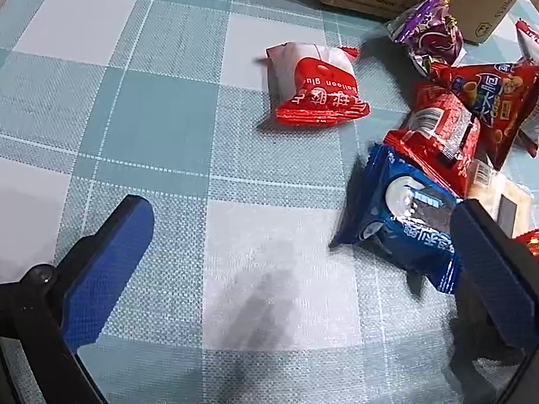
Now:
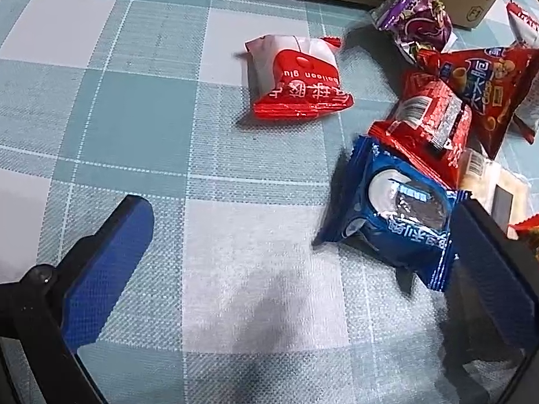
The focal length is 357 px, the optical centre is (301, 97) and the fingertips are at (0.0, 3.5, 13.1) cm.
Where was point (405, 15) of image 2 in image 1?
[420, 29]
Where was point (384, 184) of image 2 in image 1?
[400, 190]
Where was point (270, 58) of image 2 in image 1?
[291, 65]
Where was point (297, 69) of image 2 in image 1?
[318, 77]
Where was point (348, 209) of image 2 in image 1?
[364, 213]
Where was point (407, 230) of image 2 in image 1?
[421, 234]
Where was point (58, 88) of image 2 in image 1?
[77, 84]
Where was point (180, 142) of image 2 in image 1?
[202, 143]
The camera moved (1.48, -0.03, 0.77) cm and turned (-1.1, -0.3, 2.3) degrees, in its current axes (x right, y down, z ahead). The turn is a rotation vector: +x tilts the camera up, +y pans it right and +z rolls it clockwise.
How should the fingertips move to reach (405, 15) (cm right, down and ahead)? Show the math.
In image 1: (420, 29)
Lens distortion: small
Corrected for the turn = (420, 29) rotated by (1.1, 0.3, -2.3) degrees = (420, 17)
Parallax in x = 420 - 405 = 15 px
Pixels from centre = 420 - 301 = 119 px
Depth = (focal length * move right - pixels from centre * move ahead) / parallax = (357 * 1.48 - 119 * 0.77) / 15 = (528.36 - 91.63) / 15 = 436.73 / 15 = 29.1 cm
Right of the camera ≈ 8.9 cm
Down from the camera ≈ -7.0 cm
Offset = (right, down, depth) - fingertips = (8.9, -7.0, 29.1) - (0.0, 3.5, 13.1) = (8.9, -10.5, 16.0) cm
Between the fingers? no
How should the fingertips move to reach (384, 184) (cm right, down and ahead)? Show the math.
In image 1: (400, 190)
Lens distortion: too large to triangulate
Estimated depth ≈ 19.4 cm
Right of the camera ≈ 4.7 cm
Down from the camera ≈ 4.9 cm
Offset = (right, down, depth) - fingertips = (4.7, 4.9, 19.4) - (0.0, 3.5, 13.1) = (4.7, 1.4, 6.3) cm
Between the fingers? no
